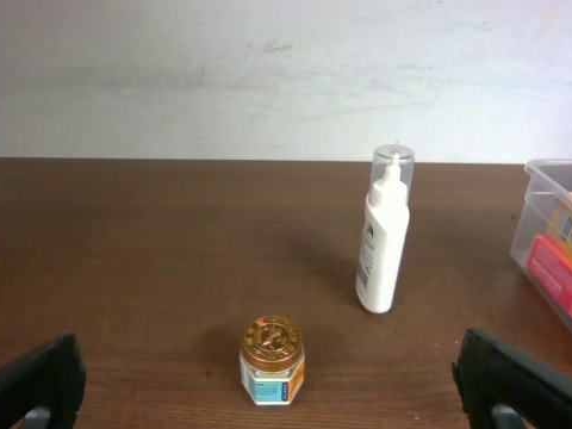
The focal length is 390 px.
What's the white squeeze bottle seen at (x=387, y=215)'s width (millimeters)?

32mm or so.

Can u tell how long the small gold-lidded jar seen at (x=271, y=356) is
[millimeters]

It measures roughly 59mm.

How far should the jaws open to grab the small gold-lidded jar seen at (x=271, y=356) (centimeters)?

About 4.2cm across.

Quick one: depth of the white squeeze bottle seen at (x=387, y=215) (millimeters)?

That's 295mm.

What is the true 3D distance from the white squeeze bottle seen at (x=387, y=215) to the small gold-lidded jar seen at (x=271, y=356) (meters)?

Best guess: 0.136m.

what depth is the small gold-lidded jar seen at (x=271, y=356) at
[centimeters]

Somewhere near 24.7cm.

